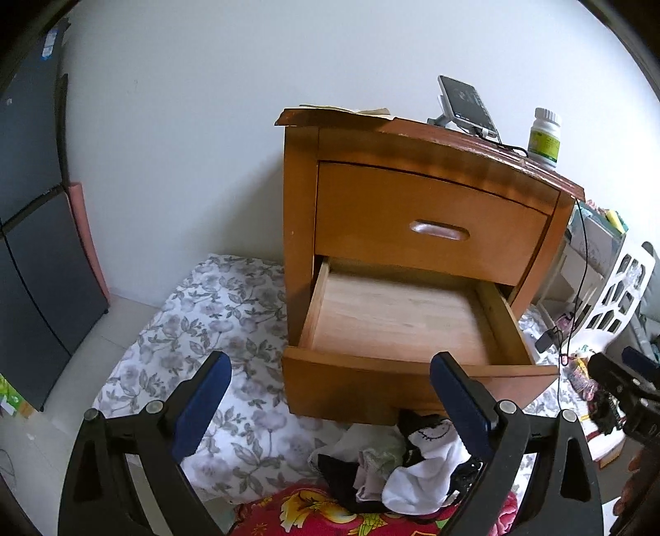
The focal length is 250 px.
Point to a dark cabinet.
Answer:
(37, 247)

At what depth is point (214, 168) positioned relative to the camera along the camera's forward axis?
703 millimetres

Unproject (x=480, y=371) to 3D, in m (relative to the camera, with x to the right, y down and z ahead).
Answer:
(0.173, 0.101, 0.240)

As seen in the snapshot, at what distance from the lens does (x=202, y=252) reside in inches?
35.83

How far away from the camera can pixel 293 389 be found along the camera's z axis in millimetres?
285

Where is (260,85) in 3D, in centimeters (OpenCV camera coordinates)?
(-19.3, -55.5, 53.0)

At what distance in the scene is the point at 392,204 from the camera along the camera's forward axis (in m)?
0.334

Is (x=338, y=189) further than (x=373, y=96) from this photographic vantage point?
No

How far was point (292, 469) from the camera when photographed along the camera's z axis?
356 millimetres

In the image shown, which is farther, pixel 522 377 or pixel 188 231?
pixel 188 231

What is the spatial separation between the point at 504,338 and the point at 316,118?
1.520ft

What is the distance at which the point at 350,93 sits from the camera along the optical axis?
52.5 cm

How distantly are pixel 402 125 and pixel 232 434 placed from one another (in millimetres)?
563

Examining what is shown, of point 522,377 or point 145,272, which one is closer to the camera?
point 522,377

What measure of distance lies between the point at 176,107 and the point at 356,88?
1.915ft

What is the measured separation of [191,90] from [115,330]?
1250 millimetres

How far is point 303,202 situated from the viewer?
13.54 inches

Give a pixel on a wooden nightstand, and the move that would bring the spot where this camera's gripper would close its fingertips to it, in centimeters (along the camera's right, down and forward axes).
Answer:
[429,214], offset (14.4, -13.4, 20.3)

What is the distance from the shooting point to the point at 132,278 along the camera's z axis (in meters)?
1.084
